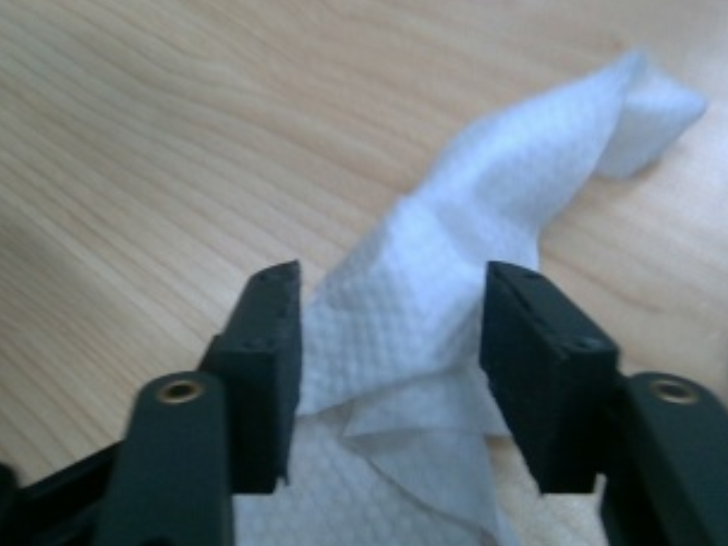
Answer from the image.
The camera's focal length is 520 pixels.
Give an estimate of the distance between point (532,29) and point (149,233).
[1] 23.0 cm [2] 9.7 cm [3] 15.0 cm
[3] 15.0 cm
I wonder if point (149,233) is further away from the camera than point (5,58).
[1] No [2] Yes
[1] No
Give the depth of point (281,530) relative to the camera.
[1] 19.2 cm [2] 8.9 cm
[2] 8.9 cm
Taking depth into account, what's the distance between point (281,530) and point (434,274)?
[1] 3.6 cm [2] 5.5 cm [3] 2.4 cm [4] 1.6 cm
[2] 5.5 cm
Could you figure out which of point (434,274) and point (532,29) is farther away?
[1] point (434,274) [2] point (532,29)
[2] point (532,29)
